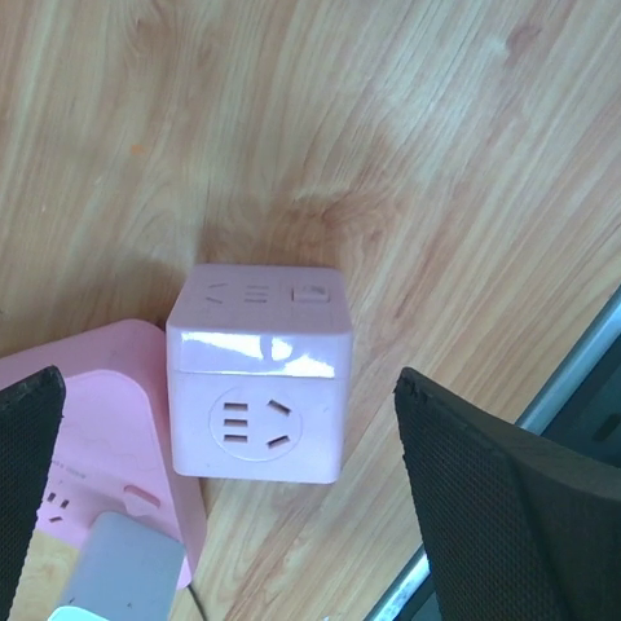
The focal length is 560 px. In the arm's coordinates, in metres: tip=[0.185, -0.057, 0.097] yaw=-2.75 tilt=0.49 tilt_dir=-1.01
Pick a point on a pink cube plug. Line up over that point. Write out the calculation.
Pink cube plug: at (256, 375)
Going straight down, the gripper lands at: (239, 340)
Error right in the image: about 0.006 m
Error up in the image: about -0.012 m
Image right, in the arm's axes = (cos(yaw), sin(yaw)) = (cos(-2.75), sin(-2.75)) = (-0.924, -0.382)
Image up, in the arm's axes = (-sin(yaw), cos(yaw)) = (0.382, -0.924)
Move = error right * image right + error up * image up = 0.006 * (-0.924, -0.382) + (-0.012) * (0.382, -0.924) = (-0.010, 0.009) m
New position = tip + move = (0.185, -0.057) + (-0.010, 0.009) = (0.175, -0.048) m
Distance to move = sqrt((-0.010)^2 + 0.009^2) = 0.013 m
Lined up before the move (within 0.02 m)? 0.013 < 0.02, so yes
